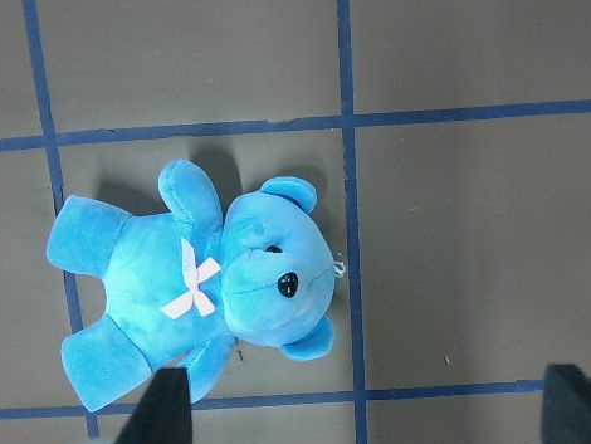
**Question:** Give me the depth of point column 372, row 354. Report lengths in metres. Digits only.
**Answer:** 0.482

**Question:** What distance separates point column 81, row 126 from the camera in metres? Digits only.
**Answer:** 0.469

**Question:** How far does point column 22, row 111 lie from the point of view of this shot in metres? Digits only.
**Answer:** 0.470

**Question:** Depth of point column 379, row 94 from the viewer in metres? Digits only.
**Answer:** 0.458

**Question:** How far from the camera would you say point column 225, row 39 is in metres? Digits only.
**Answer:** 0.458

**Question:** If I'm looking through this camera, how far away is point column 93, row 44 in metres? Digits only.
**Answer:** 0.462

